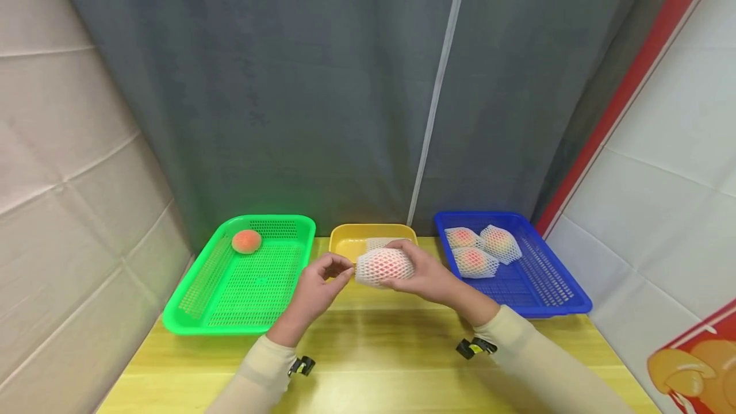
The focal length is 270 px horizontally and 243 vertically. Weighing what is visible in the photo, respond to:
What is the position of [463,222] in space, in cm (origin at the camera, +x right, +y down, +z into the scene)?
(27.1, 5.2, 76.7)

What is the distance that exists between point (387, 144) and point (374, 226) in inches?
10.33

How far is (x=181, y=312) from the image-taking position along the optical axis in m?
0.556

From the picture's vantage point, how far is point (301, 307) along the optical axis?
43.8 centimetres

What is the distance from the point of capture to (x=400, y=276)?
0.472m

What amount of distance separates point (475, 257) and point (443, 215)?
0.511ft

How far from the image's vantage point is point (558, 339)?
0.601 meters

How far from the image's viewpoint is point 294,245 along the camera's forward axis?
80.9 centimetres

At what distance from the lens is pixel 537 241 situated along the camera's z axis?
70.3 cm

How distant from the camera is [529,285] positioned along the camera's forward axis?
0.680m

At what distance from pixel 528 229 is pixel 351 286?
20.16 inches

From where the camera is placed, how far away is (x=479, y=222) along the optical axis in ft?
2.531

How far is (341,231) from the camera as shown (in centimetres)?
76.4

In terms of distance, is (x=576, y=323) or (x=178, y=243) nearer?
(x=576, y=323)

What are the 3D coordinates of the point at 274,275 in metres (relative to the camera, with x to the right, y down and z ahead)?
(-0.254, 0.207, 0.715)

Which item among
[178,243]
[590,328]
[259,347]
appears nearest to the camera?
[259,347]

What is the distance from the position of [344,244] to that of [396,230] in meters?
0.161

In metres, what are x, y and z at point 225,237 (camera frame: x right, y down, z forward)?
(-0.394, 0.095, 0.735)

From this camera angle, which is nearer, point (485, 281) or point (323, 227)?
point (485, 281)

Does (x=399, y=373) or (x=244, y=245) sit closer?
(x=399, y=373)

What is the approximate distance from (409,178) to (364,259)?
315mm

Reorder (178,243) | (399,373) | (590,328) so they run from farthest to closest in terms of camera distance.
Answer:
(178,243), (590,328), (399,373)

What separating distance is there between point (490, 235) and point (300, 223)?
0.544 metres
